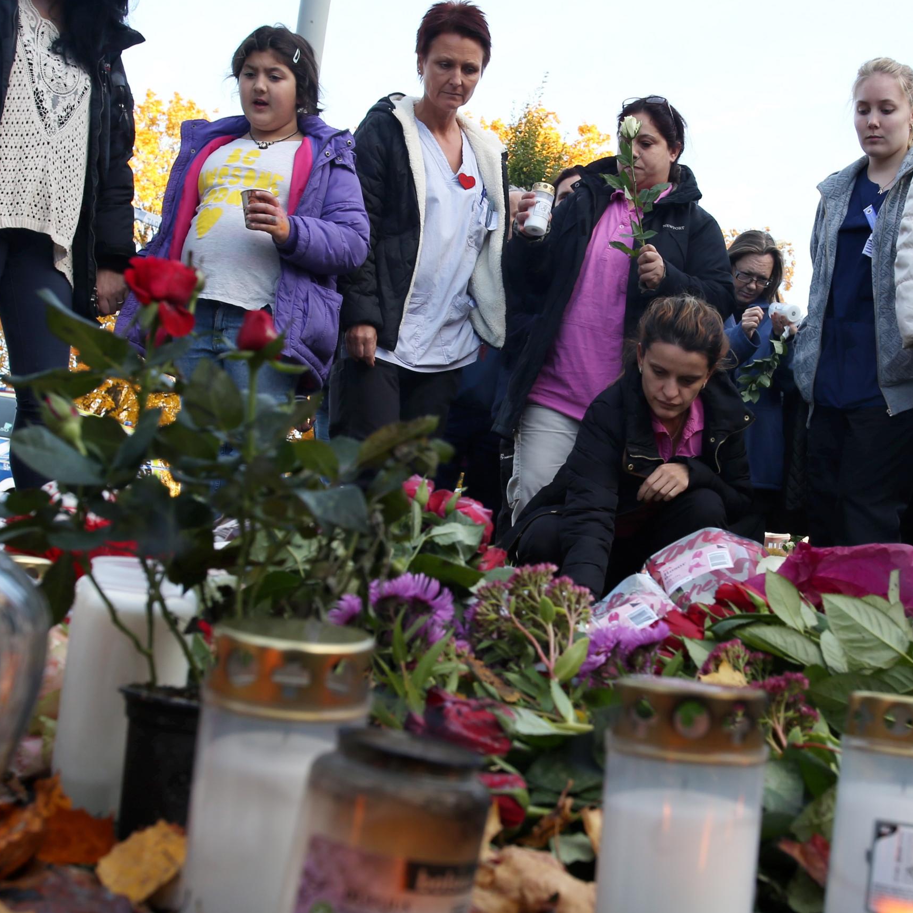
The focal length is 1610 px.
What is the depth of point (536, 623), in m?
1.35
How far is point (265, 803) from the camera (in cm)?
80.0
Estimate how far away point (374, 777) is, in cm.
71.0
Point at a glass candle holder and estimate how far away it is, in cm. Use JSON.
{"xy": [262, 769], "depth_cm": 79.9}
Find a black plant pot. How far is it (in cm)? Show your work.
Position in the image: (157, 756)
Edge pixels: (143, 829), (167, 686)
Size in the image = sqrt((167 - 143)**2 + (829 - 686)**2) = 145 px
True size ~ 8.1 cm
Depth = focal length * true size / size in the image = 1610 * 8.1 / 145 = 89.9 cm
